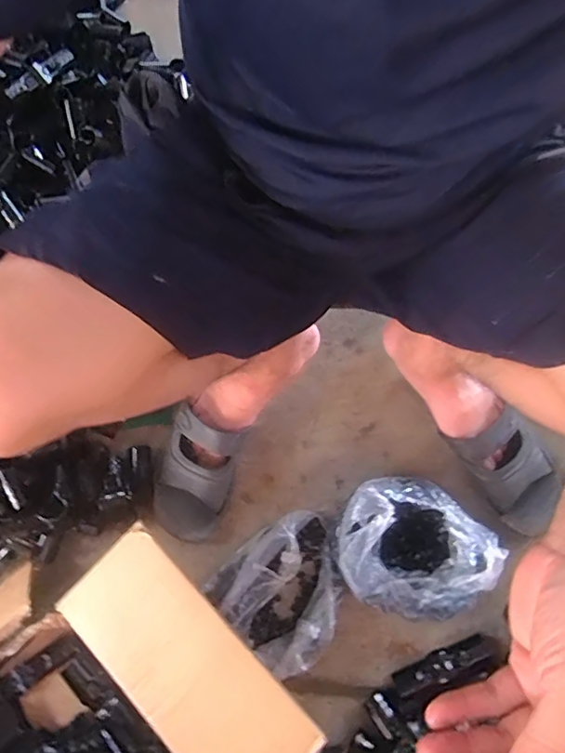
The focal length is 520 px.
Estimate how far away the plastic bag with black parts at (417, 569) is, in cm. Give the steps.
Endpoints: (336, 549), (508, 550)
Actual size ≈ 22.0 cm
Size in pixels = √((508 - 336)² + (550 - 549)²) = 172 px
Distance = focal length · actual size / size in pixels = 520 · 22.0 / 172 = 66.5 cm
